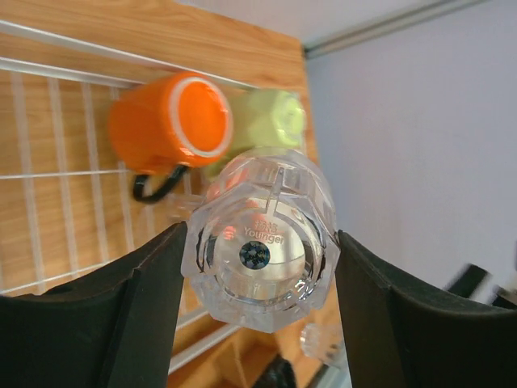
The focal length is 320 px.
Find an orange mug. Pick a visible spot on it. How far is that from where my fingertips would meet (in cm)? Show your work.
Where the fingertips would meet: at (261, 236), depth: about 14.9 cm
Orange mug: at (171, 125), depth: about 25.1 cm
Ahead = object depth - fingertip depth = 25.1 - 14.9 = 10.2 cm
Right of the fingertips: about -7.3 cm
Down from the fingertips: about -7.5 cm
Distance = sqrt(ahead^2 + right^2 + down^2) = sqrt(10.2^2 + (-7.3)^2 + (-7.5)^2) = 14.6 cm
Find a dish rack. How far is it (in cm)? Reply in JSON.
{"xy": [70, 218], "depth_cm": 30.8}
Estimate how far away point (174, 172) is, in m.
0.273
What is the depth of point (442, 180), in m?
0.639
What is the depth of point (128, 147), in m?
0.289
